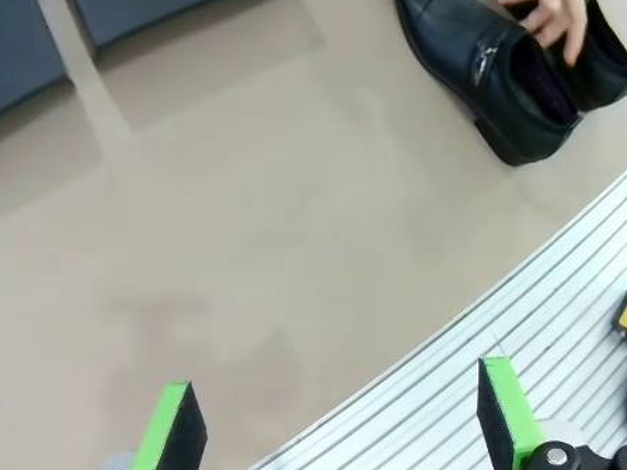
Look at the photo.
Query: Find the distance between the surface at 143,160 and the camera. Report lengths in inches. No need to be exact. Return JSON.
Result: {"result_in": 17}
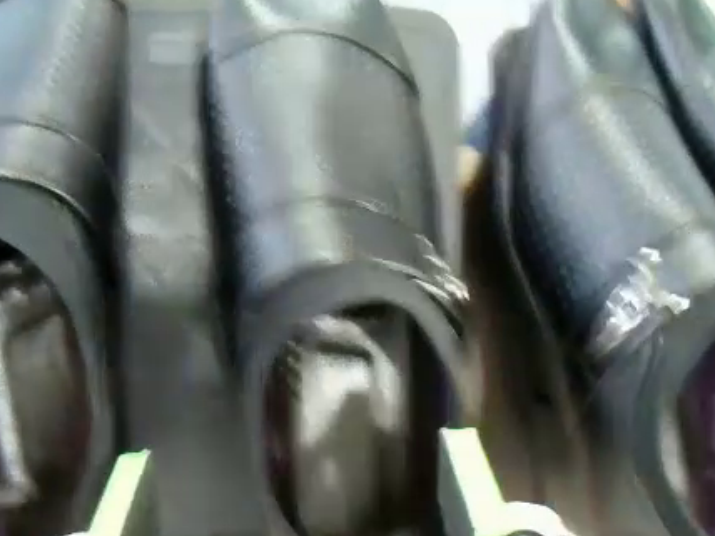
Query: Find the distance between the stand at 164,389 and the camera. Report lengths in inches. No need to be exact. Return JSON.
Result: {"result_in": 9}
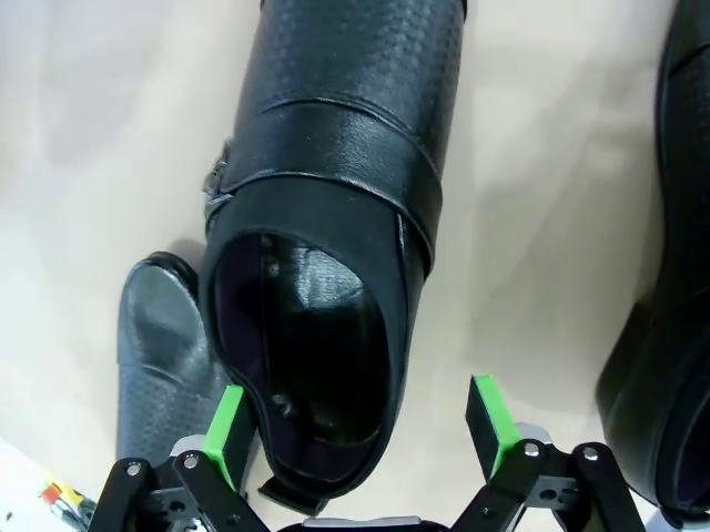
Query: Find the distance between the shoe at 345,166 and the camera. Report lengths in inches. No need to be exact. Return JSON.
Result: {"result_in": 4}
